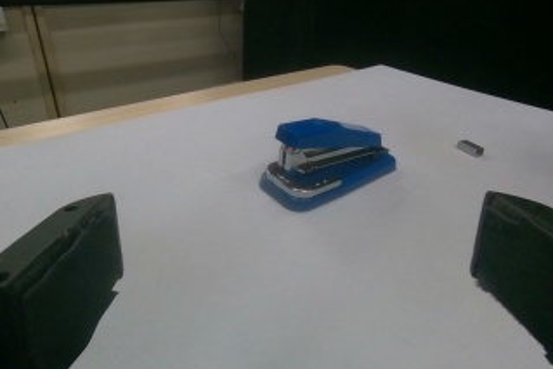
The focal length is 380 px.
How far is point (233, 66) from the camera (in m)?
1.92
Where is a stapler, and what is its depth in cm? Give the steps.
Pixel: (333, 156)
Endpoints: (260, 184), (372, 130)
Span in pixels = √((372 - 260)² + (184 - 130)²) = 124 px
True span ≈ 11.4 cm
Distance = focal length × true span / span in pixels = 380 × 11.4 / 124 = 34.9 cm
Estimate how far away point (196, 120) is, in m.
0.45
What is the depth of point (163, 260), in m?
0.25
